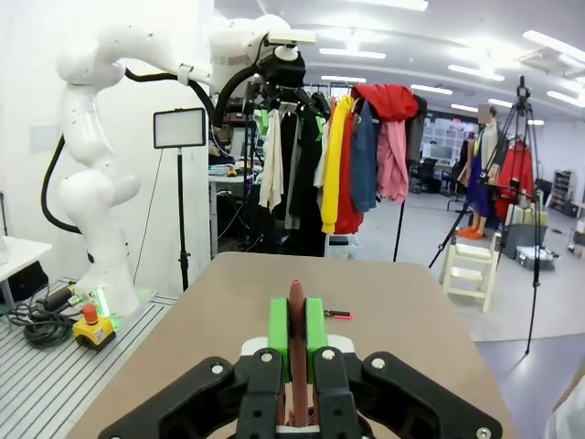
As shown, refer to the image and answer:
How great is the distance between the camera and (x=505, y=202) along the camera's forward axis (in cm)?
344.9

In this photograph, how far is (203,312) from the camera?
0.640 metres

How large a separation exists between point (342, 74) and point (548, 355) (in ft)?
17.430

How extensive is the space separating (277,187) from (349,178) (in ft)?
1.331

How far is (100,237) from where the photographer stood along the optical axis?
736 mm

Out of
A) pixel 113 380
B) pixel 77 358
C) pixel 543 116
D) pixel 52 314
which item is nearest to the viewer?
pixel 113 380

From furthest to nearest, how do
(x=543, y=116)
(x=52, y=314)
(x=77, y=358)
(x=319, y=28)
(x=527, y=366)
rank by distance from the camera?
(x=543, y=116) > (x=319, y=28) > (x=527, y=366) > (x=52, y=314) > (x=77, y=358)

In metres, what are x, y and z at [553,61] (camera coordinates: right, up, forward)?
(3.286, 2.122, 2.847)

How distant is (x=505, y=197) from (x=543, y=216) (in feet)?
1.930

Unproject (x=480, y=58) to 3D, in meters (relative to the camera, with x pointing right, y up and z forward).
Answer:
(2.665, 2.431, 3.757)

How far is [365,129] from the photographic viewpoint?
1760 mm

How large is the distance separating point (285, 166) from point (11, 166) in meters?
1.563

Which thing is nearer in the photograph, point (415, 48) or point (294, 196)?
point (294, 196)

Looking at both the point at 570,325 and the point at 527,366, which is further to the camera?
the point at 570,325

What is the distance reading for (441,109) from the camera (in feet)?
17.242

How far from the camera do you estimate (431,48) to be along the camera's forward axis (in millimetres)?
3926

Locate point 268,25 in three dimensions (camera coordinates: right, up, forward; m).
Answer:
(-0.048, 0.403, 0.569)

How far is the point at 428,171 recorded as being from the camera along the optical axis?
5355mm

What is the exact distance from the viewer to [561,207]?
4.824 metres

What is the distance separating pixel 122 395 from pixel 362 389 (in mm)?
440

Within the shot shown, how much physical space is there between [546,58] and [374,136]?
10.912 ft

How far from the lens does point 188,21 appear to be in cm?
153.8

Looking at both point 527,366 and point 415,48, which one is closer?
point 527,366
